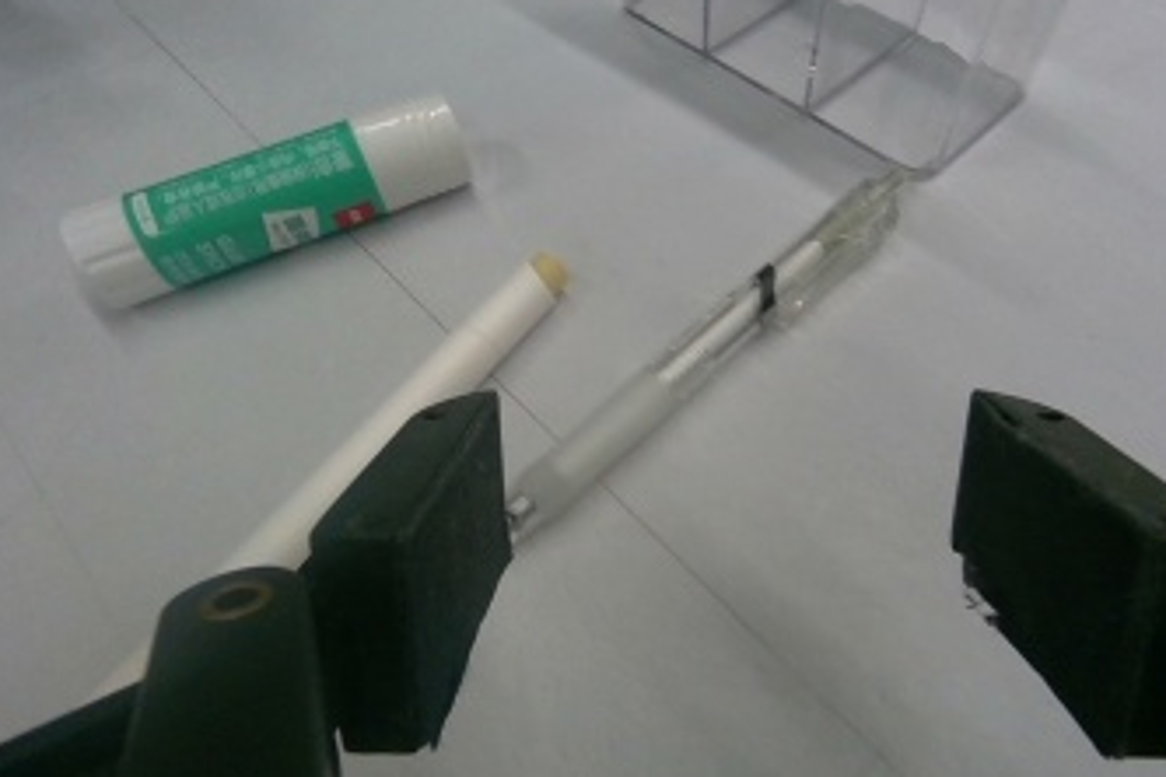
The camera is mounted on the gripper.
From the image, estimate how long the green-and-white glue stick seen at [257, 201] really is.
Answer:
roughly 95 millimetres
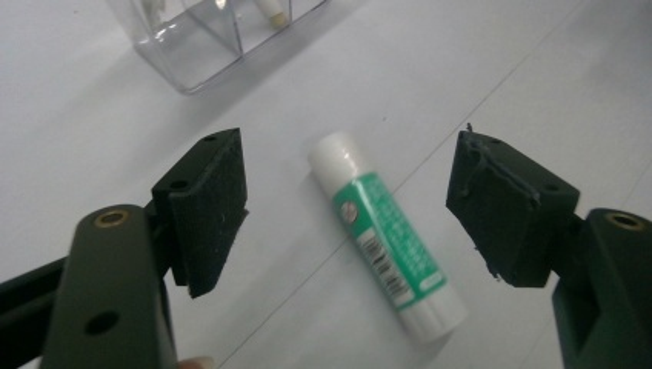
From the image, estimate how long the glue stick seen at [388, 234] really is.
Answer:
roughly 97 millimetres
